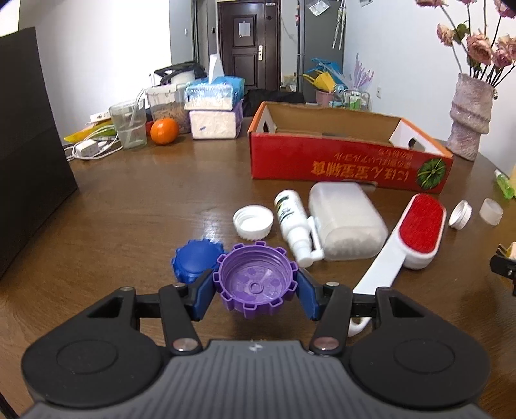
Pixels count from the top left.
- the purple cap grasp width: 4.8 centimetres
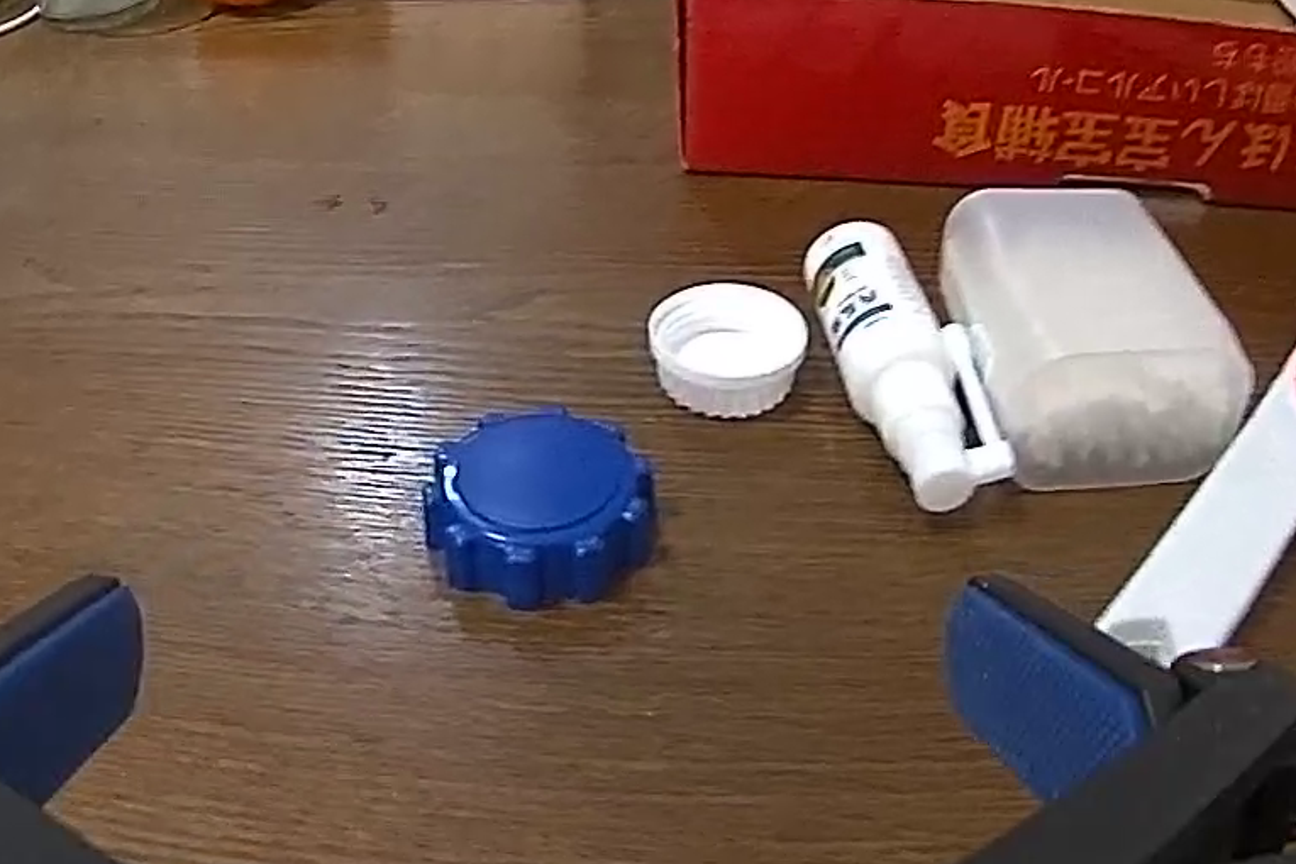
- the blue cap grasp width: 5.2 centimetres
